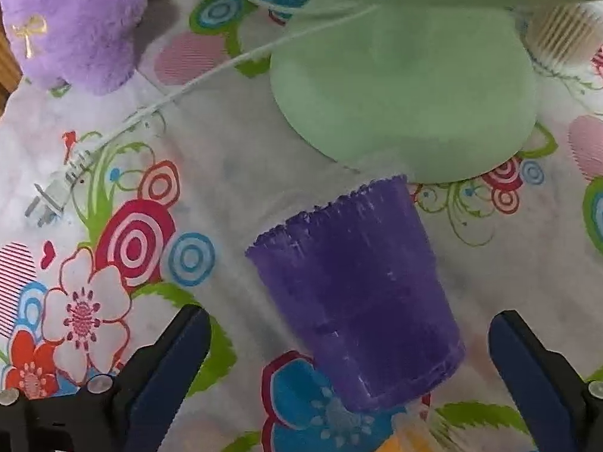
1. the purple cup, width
~2.1 inches
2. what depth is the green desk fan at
~7.7 inches
